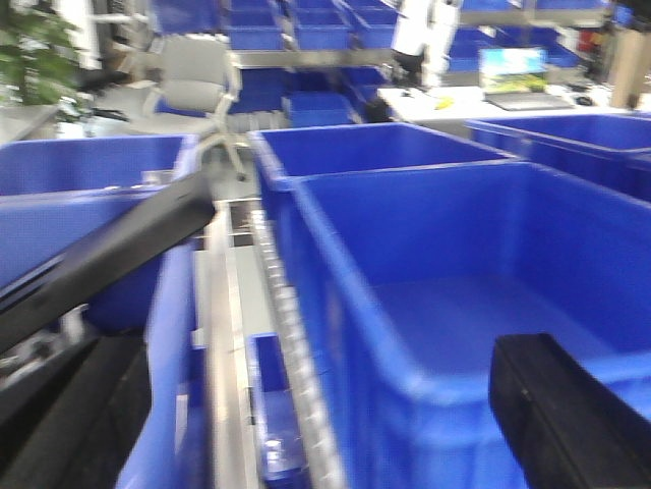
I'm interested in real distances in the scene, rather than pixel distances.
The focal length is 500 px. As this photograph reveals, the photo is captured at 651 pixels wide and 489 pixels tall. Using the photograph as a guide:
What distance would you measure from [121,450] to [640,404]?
27.6cm

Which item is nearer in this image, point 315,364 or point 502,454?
point 502,454

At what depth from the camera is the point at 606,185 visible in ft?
2.50

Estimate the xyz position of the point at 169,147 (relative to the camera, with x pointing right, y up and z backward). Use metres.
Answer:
(-0.263, 0.135, -0.914)

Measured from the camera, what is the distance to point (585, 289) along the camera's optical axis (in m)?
0.57

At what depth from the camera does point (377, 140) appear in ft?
3.38

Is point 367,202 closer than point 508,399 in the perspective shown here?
No

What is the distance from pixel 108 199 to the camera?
0.53m

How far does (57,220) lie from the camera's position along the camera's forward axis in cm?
53.8

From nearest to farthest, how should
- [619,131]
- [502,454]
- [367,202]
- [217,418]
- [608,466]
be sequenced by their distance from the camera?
[608,466] → [502,454] → [217,418] → [367,202] → [619,131]

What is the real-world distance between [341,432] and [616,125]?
100.3 cm

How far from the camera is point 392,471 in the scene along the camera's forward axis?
0.979 ft

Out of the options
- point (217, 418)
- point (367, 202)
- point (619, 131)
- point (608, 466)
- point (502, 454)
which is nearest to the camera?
point (608, 466)

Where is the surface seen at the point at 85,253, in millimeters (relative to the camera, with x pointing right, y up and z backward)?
(-198, -27, -439)

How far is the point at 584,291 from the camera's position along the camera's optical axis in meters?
0.57

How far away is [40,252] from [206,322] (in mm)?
196

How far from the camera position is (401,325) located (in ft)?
1.98

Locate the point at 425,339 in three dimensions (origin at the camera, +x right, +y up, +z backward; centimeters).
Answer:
(12.9, -13.6, -58.1)

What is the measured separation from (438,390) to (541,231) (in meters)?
0.46

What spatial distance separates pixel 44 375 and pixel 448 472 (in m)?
0.23

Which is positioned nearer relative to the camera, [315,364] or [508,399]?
[508,399]

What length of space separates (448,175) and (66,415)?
597 mm

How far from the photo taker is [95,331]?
551mm
